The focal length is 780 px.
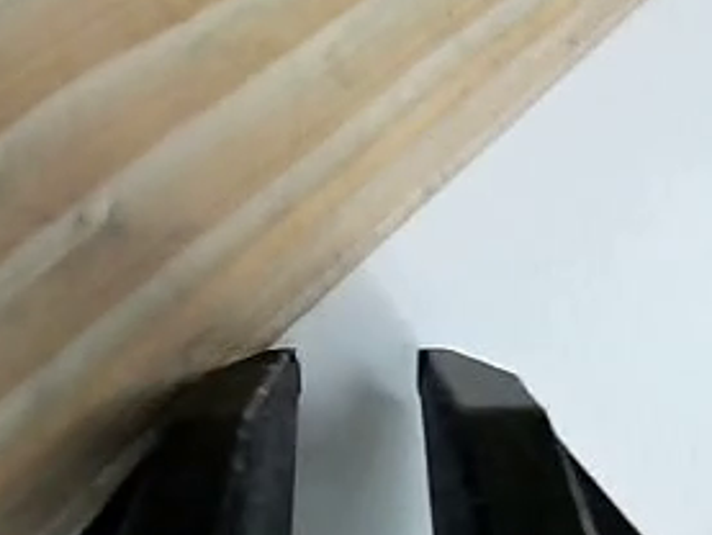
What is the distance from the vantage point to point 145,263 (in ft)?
0.269

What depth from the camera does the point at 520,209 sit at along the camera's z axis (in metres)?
0.118

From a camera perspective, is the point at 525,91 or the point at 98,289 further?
the point at 525,91

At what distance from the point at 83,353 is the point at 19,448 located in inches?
0.44

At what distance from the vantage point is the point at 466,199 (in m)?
0.117

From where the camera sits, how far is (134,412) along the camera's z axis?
0.084 m

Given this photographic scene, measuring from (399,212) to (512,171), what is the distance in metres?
0.020

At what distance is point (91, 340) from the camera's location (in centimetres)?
7.9

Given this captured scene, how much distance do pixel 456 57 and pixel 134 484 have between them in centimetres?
7.1

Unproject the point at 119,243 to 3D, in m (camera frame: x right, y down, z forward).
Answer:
(-0.024, -0.002, 0.081)

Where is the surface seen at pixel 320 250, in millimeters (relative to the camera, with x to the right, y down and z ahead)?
(-5, -2, 101)

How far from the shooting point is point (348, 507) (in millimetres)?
97

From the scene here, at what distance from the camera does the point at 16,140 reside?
0.077 m

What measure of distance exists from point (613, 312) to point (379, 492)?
4.5 cm

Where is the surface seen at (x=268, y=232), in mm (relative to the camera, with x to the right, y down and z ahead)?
(-10, -4, 93)

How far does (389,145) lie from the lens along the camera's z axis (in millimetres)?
104

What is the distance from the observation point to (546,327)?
113 mm

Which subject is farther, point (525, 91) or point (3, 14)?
point (525, 91)

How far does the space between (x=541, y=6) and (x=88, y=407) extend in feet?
0.265

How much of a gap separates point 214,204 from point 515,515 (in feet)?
0.152
